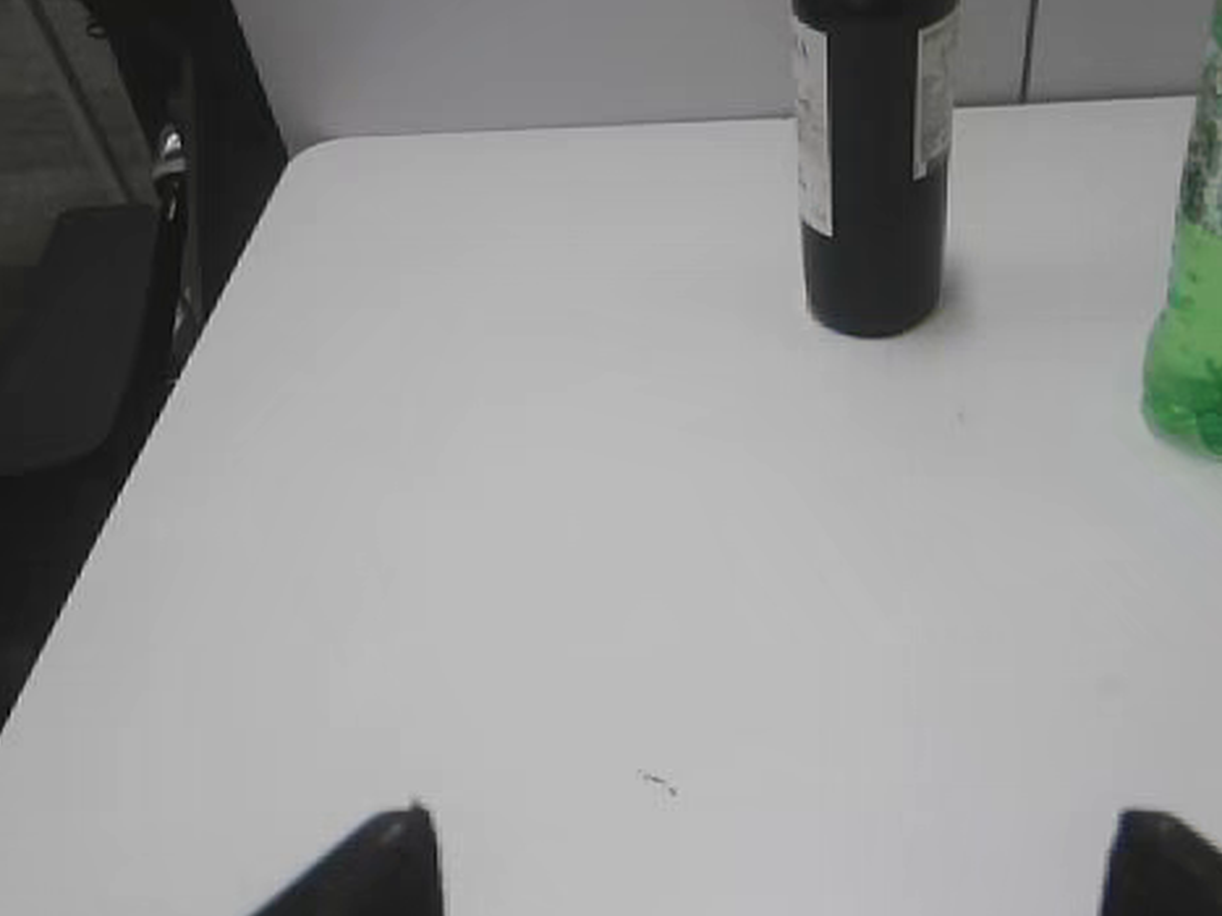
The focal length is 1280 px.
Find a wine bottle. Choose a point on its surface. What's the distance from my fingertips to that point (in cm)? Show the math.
Where the fingertips would meet: pixel (766, 911), depth ≈ 12.0 cm
Wine bottle: pixel (872, 147), depth ≈ 46.3 cm
Ahead = object depth − fingertip depth = 46.3 − 12.0 = 34.3 cm
Right of the fingertips ≈ 4.4 cm
Down from the fingertips ≈ -18.2 cm
Distance = √(ahead² + right² + down²) = √(34.3² + 4.4² + (-18.2)²) = 39.1 cm
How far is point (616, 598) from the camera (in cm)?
42.6
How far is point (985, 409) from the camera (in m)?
0.484
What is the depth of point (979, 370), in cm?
50.1
